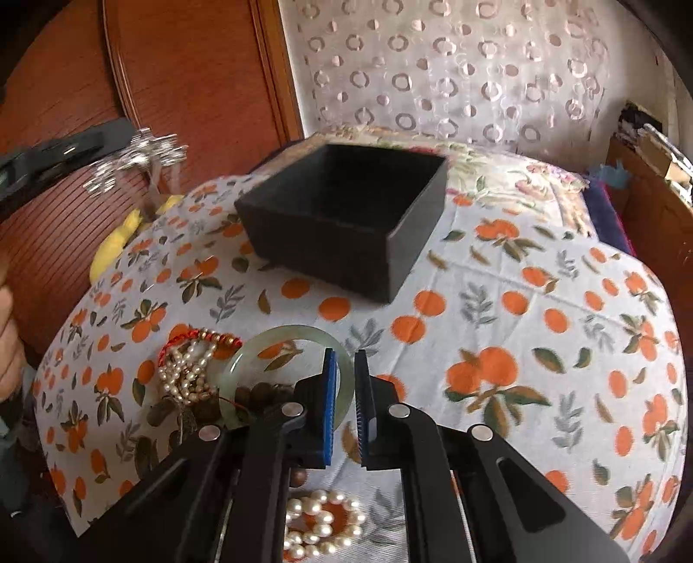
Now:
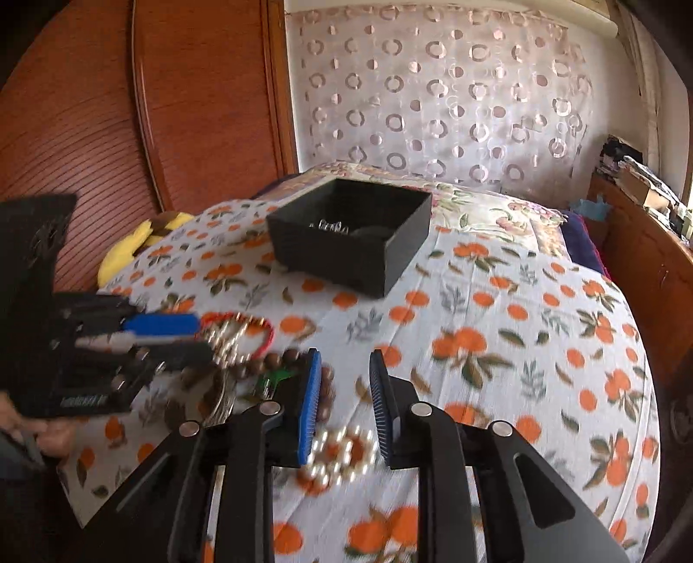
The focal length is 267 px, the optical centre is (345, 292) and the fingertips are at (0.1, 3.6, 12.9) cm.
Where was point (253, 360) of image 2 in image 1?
[219, 395]
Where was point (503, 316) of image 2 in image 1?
[538, 328]
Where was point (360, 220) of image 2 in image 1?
[358, 198]
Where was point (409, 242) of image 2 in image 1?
[421, 221]
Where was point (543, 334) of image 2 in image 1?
[585, 352]
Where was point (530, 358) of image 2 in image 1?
[569, 388]
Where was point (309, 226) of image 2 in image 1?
[280, 212]
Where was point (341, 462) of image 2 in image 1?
[319, 535]
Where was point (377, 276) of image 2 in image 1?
[379, 274]
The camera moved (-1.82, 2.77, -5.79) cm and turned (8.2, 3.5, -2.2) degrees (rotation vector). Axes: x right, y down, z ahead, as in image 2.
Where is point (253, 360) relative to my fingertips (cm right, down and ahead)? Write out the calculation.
Match in image 1: (219, 395)
Lens distortion: too large to triangulate
Depth by eye ≈ 17.4 cm
Right of the camera ≈ -6.4 cm
Down from the camera ≈ 4.8 cm
From the fingertips = (right, down, depth) − fingertips = (-6.4, 4.8, 17.4) − (0.1, 3.6, 12.9) = (-6.5, 1.2, 4.5) cm
Would the fingertips close on that exact spot? no
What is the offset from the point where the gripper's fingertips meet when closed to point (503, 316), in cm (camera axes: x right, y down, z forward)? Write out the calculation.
Match in image 1: (538, 328)
Lens distortion: noticeable, but triangulation still works here
Corrected for the turn = (538, 328) rotated by (-8.2, -3.5, 2.2) degrees = (517, 373)
Shift in y = 373 − 316 = 57 px
Pixels from centre = 373 − 292 = 81 px
Depth = (focal length × move down − pixels from centre × move ahead) ÷ shift = (267 × 2.77 − 81 × (-5.79)) ÷ 57 = (739.59 − (-468.99)) ÷ 57 = 1208.58 ÷ 57 = 21.2 cm
Right of the camera ≈ 14.3 cm
Down from the camera ≈ 2.2 cm
From the fingertips = (right, down, depth) − fingertips = (14.3, 2.2, 21.2) − (0.1, 3.6, 12.9) = (14.2, -1.4, 8.3) cm
Would the fingertips close on that exact spot? no
